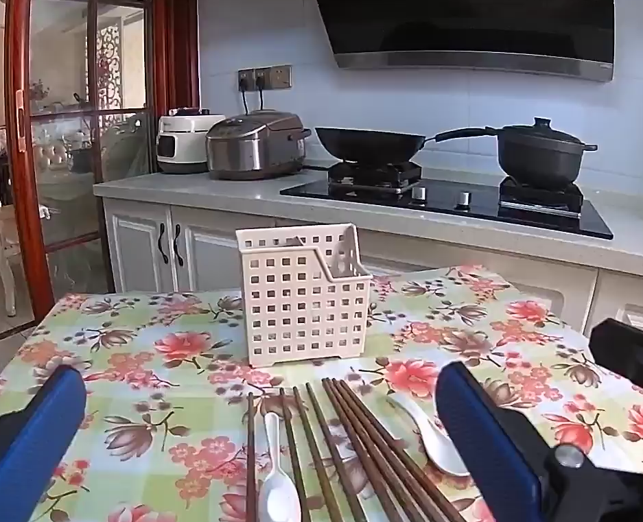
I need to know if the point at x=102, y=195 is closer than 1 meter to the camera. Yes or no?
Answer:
No.
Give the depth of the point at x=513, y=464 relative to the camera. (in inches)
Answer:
2.9 inches.
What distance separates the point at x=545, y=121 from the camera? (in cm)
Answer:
91.1 centimeters.
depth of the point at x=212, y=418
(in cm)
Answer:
39.6 centimeters.
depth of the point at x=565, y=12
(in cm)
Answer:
86.1 centimeters.
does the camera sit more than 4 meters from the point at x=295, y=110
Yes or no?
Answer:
No.
